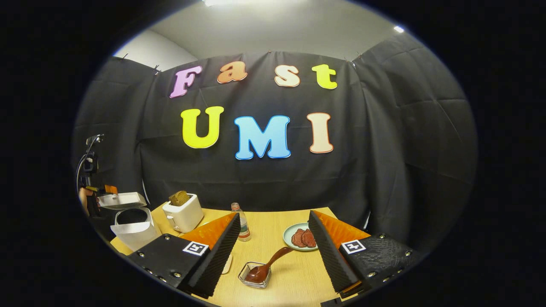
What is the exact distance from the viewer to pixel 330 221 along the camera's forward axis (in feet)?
0.371

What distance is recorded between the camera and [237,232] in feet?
0.401

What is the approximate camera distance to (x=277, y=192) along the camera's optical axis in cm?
83.1

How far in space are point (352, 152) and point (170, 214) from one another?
111.2 centimetres

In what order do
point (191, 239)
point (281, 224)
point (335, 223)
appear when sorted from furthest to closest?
point (281, 224)
point (335, 223)
point (191, 239)

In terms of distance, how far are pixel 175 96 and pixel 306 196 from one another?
1263mm

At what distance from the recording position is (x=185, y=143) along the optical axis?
2.603 ft

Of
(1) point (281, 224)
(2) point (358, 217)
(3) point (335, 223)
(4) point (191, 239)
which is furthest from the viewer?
(2) point (358, 217)

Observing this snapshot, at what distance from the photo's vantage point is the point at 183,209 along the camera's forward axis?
462 millimetres

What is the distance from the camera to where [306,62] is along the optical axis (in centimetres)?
82.5

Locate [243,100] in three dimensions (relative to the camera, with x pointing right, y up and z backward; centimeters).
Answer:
(-19.9, 41.0, -81.9)

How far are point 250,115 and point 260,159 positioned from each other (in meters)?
0.320

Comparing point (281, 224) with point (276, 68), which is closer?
point (281, 224)

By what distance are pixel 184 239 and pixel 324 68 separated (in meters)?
1.232

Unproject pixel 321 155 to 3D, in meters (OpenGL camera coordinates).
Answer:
(0.297, 0.001, -0.829)

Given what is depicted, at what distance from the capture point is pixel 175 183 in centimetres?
79.6

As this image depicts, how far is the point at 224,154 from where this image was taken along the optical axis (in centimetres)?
81.9

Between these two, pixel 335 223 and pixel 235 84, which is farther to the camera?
pixel 235 84

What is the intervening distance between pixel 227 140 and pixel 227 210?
49.6 centimetres

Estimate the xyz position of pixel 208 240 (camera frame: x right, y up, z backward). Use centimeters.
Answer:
(-5.1, -7.4, -7.8)

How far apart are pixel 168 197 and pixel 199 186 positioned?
13.86 inches

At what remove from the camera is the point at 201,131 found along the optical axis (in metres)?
0.808

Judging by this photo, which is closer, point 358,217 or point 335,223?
point 335,223
